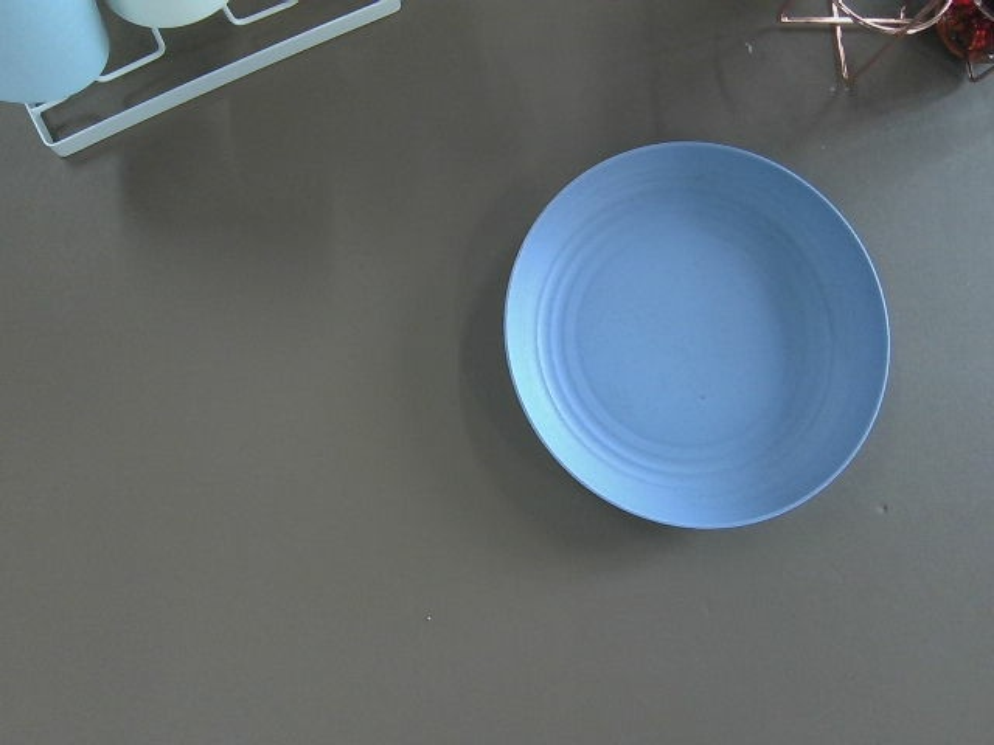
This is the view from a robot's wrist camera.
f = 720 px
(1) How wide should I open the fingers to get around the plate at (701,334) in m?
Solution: approximately 0.228 m
